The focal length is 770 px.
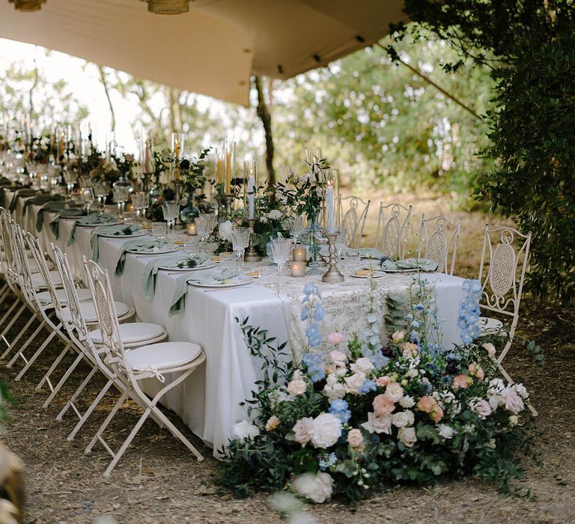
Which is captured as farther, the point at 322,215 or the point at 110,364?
the point at 322,215

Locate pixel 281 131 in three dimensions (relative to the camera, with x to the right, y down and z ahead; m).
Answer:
(-0.12, -2.50, 14.64)

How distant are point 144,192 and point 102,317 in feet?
6.98

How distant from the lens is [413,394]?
10.4 ft

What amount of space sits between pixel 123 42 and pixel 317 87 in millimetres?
7243

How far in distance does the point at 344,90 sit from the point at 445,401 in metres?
11.5

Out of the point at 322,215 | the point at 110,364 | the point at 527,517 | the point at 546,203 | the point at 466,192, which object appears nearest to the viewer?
the point at 527,517

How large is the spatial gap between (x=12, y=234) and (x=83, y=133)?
93.8 inches

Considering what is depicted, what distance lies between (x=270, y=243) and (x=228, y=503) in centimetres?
119

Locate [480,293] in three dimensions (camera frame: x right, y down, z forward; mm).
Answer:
(840, 139, 3338)

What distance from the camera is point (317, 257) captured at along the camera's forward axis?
3988 mm

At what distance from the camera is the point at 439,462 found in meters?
3.11

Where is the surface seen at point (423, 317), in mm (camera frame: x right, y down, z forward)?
(602, 244, 3393)

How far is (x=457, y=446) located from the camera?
308 cm

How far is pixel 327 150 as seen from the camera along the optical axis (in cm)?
1422

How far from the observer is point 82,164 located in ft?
20.1

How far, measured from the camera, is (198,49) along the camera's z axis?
7863 mm

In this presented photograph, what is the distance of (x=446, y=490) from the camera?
3.10 m

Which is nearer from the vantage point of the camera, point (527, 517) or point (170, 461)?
point (527, 517)

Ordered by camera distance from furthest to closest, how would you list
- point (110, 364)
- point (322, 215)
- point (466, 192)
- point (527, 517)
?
point (466, 192)
point (322, 215)
point (110, 364)
point (527, 517)

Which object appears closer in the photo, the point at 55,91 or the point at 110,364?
the point at 110,364

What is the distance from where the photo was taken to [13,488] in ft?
6.79

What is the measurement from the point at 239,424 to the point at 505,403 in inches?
45.2
